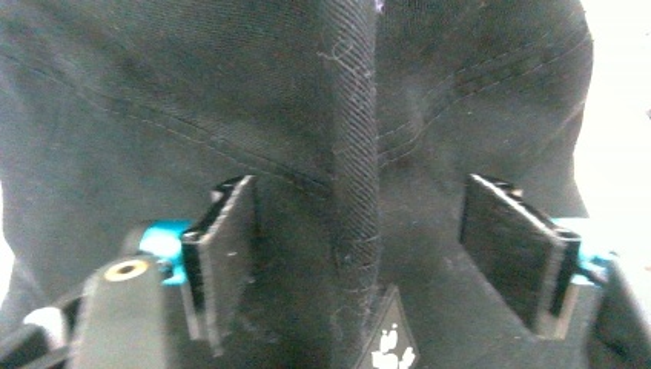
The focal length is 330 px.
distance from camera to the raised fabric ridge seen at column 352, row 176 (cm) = 6
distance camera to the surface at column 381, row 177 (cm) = 10
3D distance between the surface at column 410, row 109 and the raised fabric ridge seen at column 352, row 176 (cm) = 5
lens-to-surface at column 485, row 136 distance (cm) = 11
